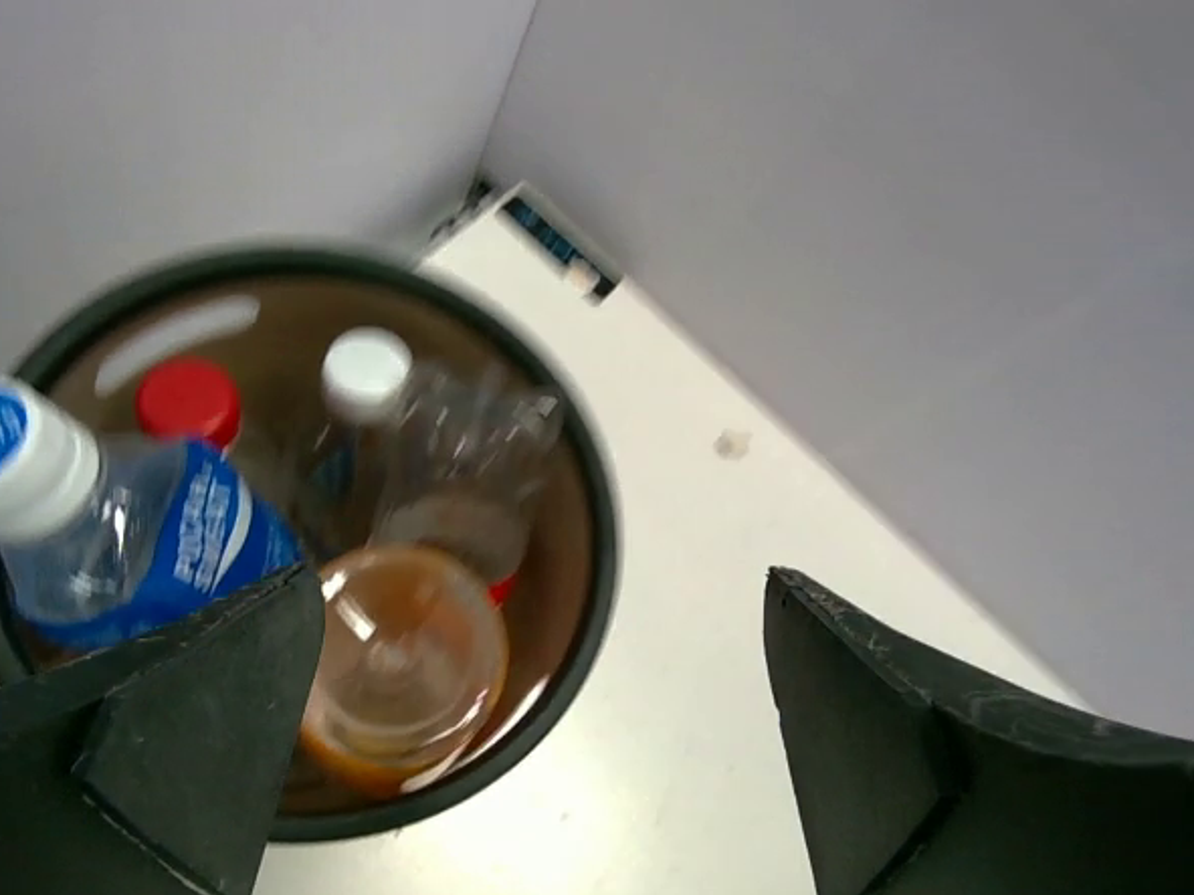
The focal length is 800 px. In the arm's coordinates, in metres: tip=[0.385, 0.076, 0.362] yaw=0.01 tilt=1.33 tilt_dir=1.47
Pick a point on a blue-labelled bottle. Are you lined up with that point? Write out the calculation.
Blue-labelled bottle: pixel (120, 534)
Going straight down, the gripper lands at: (319, 759)
Gap right in the picture ~ -0.081 m
Gap up in the picture ~ 0.021 m
Picture right, in the arm's axes = (cos(yaw), sin(yaw)) = (cos(0.01), sin(0.01)) = (1.000, 0.010)
Picture up, in the arm's axes = (-sin(yaw), cos(yaw)) = (-0.010, 1.000)
Move = gap right * picture right + gap up * picture up = -0.081 * (1.000, 0.010) + 0.021 * (-0.010, 1.000) = (-0.081, 0.020) m
Goal = tip + move = (0.385, 0.076) + (-0.081, 0.020) = (0.304, 0.096) m
Distance to move = sqrt((-0.081)**2 + 0.020**2) = 0.083 m
Lined up (within 0.02 m)? 0.083 >= 0.02, so no
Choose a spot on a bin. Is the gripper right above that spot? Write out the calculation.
Bin: pixel (257, 312)
Going straight down, the gripper lands at: (319, 759)
Gap right in the picture ~ -0.064 m
Gap up in the picture ~ 0.129 m
Picture right, in the arm's axes = (cos(yaw), sin(yaw)) = (cos(0.01), sin(0.01)) = (1.000, 0.010)
Picture up, in the arm's axes = (-sin(yaw), cos(yaw)) = (-0.010, 1.000)
Move = gap right * picture right + gap up * picture up = -0.064 * (1.000, 0.010) + 0.129 * (-0.010, 1.000) = (-0.065, 0.128) m
Goal = tip + move = (0.385, 0.076) + (-0.065, 0.128) = (0.320, 0.204) m
Distance to move = sqrt((-0.065)**2 + 0.128**2) = 0.144 m
Lined up (within 0.02 m)? 0.144 >= 0.02, so no
